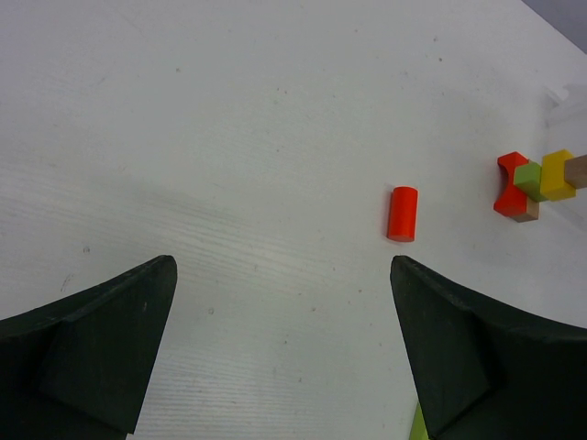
If the brown block located at [573, 165] slid steadily rightward across the picture while the red cylinder located at [404, 196] stayed put, would their side-to-side gap shrink at first?
no
To look directly at the red cylinder located at [404, 196], should a person facing the camera head-on turn right or left?
left
Compared with panning left, does panning the camera right carry less or more chance of the brown block located at [573, 165] blocking the middle of the view?
more
